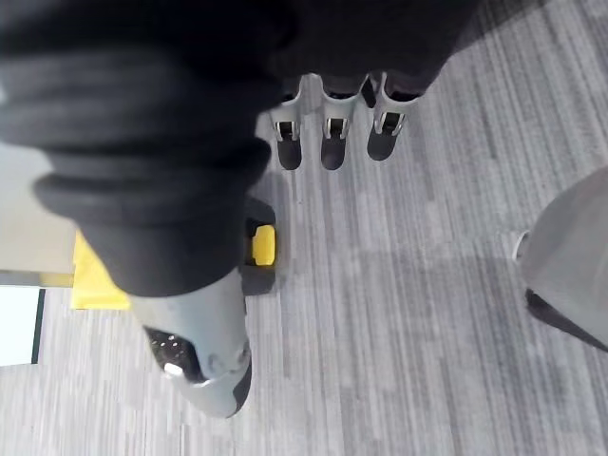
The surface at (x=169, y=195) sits 0.044 m from the camera.
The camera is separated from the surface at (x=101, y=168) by 0.042 m.
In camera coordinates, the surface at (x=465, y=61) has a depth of 0.620 m.
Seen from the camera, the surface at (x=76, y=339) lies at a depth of 1.749 m.
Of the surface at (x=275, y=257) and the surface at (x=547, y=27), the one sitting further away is the surface at (x=275, y=257).
